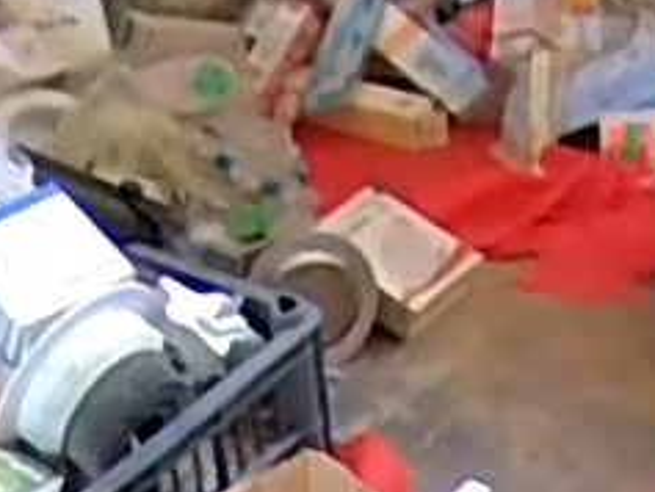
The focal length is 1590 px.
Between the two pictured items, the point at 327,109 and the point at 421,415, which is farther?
the point at 327,109

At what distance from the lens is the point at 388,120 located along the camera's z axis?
6.413 feet

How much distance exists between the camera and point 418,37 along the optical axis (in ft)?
6.996

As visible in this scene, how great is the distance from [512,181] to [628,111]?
6.75 inches

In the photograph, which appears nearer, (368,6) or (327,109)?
(327,109)

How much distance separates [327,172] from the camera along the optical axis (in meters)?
1.865

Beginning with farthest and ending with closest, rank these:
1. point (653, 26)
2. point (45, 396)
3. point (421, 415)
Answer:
point (653, 26)
point (421, 415)
point (45, 396)

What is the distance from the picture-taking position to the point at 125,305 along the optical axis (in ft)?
3.244

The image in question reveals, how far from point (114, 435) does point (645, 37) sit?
114.4 cm

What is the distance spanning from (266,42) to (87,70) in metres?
0.365

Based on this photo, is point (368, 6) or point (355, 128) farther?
point (368, 6)

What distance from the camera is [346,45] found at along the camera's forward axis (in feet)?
7.345

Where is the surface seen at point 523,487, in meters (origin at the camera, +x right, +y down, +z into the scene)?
(0.164, 0.202, 1.335)

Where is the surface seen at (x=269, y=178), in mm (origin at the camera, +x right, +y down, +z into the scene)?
(-60, -69, 1627)

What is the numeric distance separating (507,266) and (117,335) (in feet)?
2.454

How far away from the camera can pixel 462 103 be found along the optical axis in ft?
6.630

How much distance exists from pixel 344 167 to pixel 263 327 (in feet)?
2.675

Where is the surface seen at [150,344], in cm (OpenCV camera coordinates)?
(-10.9, 6.1, 98.0)

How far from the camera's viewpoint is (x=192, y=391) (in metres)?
1.007

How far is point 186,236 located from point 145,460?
1.766 feet

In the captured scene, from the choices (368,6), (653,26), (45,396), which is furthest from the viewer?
(368,6)

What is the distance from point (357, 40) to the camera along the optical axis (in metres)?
2.228

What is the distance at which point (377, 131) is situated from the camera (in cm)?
194.5
